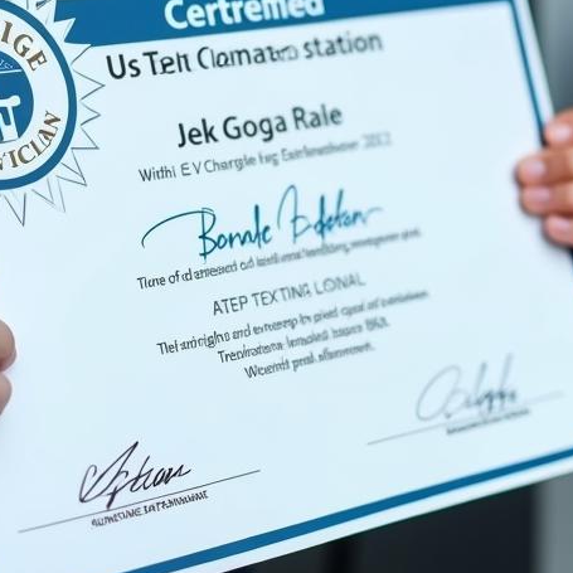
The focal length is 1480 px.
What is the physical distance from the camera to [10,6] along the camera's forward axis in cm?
83

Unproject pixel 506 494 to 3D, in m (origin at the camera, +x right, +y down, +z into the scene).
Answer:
(0.20, 0.19, 1.36)

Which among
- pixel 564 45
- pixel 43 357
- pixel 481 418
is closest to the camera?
pixel 43 357

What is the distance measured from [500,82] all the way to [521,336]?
0.57 feet

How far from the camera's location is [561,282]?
3.33 ft

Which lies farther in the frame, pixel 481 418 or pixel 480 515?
pixel 480 515

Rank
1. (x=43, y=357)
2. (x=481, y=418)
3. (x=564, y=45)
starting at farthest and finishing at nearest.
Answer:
(x=564, y=45) > (x=481, y=418) > (x=43, y=357)

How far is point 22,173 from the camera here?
82cm

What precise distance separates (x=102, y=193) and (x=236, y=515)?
202 millimetres

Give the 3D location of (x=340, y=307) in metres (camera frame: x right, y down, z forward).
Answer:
(0.03, 0.01, 0.92)

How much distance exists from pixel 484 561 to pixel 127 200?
0.67 metres

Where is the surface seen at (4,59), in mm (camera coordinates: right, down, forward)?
(-157, -126, 819)

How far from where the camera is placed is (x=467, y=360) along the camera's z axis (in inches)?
38.1

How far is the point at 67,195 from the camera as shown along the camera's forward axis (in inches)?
32.6

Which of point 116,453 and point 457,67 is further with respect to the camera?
point 457,67

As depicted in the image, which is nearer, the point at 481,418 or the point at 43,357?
the point at 43,357

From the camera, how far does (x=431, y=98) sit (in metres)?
0.98

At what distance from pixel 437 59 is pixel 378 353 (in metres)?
0.20

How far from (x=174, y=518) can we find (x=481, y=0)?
0.41 metres

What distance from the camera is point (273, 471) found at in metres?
0.89

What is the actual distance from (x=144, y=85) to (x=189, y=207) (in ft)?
0.25

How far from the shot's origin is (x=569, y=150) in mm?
1006

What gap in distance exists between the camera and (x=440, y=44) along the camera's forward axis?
985 mm
